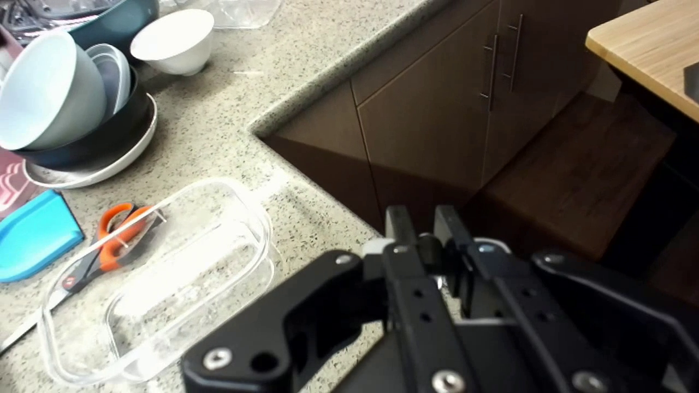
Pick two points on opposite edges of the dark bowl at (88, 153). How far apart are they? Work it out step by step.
Actual size ≈ 13.7 cm
Opposite edges: (47, 167), (147, 97)
Size in pixels = √((147 − 47)² + (167 − 97)²) = 122 px
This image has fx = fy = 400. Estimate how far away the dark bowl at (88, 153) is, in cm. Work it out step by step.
Distance from the camera = focal length × actual size ÷ size in pixels = 400 × 13.7 ÷ 122 = 44.9 cm
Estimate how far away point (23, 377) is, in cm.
36.9
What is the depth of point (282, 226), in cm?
42.5
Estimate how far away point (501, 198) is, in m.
1.277
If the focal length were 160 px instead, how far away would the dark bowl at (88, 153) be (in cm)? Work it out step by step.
Distance from the camera = focal length × actual size ÷ size in pixels = 160 × 13.7 ÷ 122 = 18.0 cm
